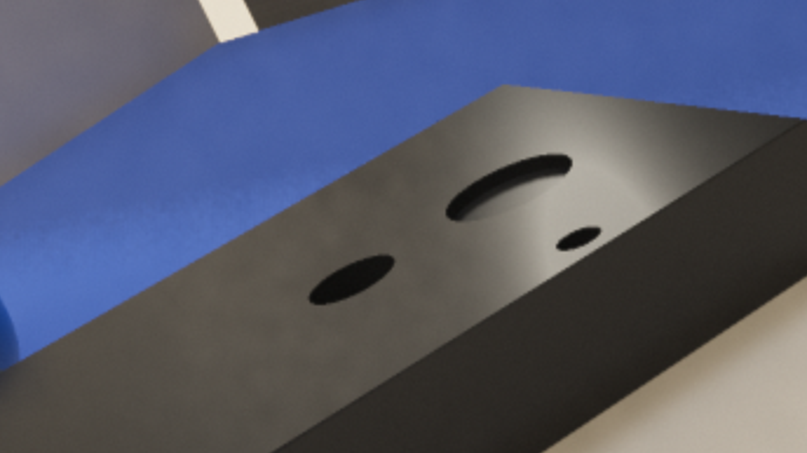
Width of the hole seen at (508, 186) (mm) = 34
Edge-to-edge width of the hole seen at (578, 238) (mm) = 10
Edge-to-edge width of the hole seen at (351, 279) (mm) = 23
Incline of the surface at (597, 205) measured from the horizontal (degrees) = 0
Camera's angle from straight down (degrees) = 72
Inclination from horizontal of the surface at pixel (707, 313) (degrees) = 90
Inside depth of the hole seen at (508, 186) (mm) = 4
